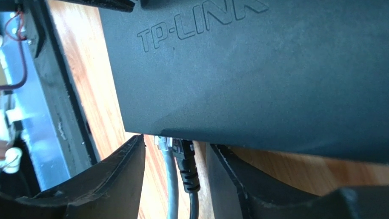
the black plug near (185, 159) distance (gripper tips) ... 1.0 cm.
